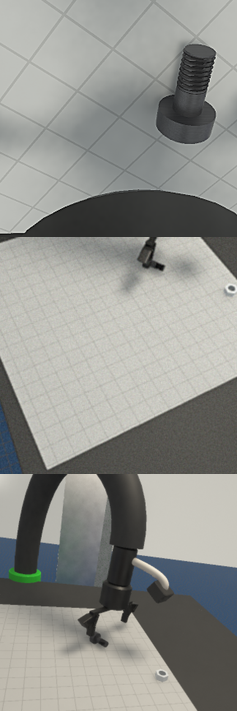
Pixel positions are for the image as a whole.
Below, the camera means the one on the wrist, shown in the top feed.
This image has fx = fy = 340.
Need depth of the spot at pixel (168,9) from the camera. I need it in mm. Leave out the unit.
125
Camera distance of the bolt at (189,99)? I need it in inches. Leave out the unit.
5
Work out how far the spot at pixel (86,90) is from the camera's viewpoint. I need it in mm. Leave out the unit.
140
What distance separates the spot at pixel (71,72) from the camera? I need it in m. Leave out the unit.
0.13
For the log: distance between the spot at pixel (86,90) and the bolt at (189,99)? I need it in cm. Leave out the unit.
4
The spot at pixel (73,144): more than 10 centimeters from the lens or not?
yes
